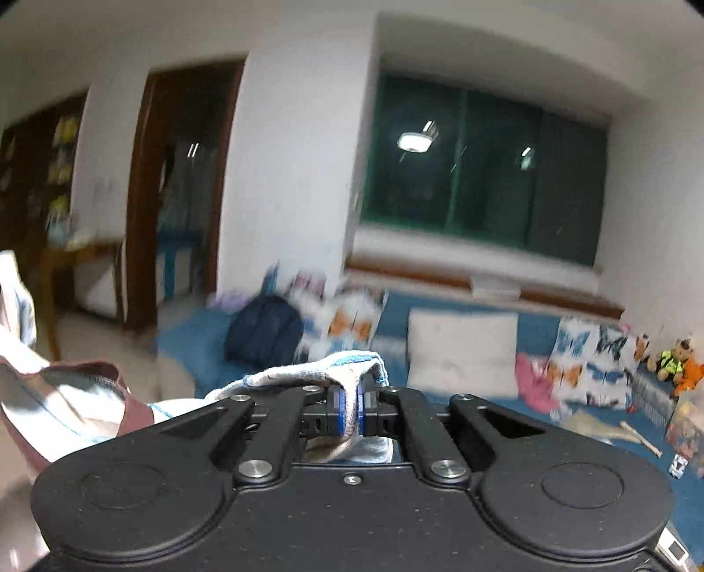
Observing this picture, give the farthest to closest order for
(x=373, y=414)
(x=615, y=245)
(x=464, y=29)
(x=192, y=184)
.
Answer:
(x=192, y=184) > (x=615, y=245) > (x=464, y=29) > (x=373, y=414)

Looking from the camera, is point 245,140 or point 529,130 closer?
point 245,140

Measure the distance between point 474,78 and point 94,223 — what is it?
125.00 inches

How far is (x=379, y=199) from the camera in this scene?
2384 millimetres

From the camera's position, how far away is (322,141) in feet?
5.551

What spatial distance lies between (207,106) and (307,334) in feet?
9.741

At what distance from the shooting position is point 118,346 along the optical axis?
1.933 m

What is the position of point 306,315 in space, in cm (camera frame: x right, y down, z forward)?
(-22.6, 10.8, 158.6)

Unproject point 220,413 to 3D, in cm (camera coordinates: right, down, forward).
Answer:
(-3.7, 3.4, 8.3)

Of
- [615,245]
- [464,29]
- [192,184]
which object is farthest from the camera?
[192,184]

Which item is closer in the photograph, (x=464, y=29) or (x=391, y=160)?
(x=464, y=29)

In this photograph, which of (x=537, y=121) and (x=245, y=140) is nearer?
(x=245, y=140)

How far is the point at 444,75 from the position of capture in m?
2.067

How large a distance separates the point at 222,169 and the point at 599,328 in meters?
2.399

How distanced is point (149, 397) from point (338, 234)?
1427 millimetres

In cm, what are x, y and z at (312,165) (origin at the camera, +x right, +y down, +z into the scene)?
(-22.5, -71.1, 173.1)

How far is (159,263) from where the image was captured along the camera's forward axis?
2.650m

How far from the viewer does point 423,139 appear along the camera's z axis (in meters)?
2.244

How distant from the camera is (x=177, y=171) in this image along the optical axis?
10.445ft

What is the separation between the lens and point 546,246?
7.533 ft

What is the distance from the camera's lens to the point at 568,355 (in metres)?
1.489

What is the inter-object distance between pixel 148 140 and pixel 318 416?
8.369 ft

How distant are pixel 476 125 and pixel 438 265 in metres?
1.158
